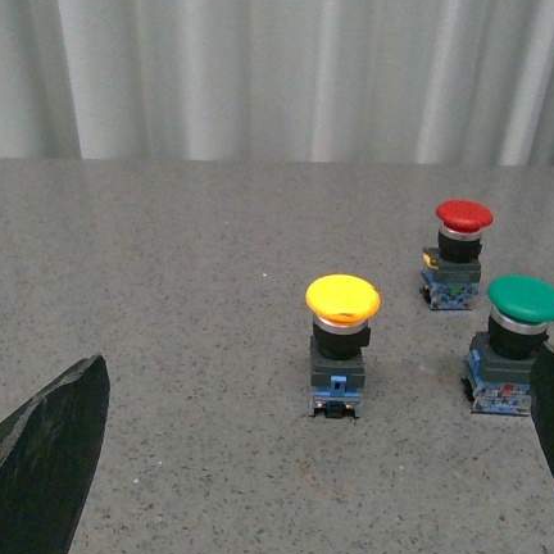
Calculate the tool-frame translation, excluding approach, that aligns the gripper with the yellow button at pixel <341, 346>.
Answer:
Right by 3.1 cm, down by 10.8 cm
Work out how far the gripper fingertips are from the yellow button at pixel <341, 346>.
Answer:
17.3 cm
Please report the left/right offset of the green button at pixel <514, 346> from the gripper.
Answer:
Right by 12.5 cm
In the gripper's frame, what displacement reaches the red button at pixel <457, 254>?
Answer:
Right by 12.8 cm, down by 11.1 cm, forward by 23.8 cm
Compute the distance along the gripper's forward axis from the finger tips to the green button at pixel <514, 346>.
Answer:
13.5 cm
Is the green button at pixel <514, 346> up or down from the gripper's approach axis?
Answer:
Down
